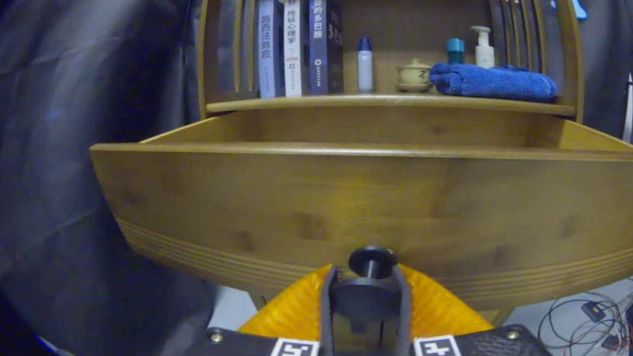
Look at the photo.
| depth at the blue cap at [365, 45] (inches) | 20.5 |
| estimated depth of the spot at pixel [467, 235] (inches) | 5.0 |
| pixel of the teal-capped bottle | [456, 50] |
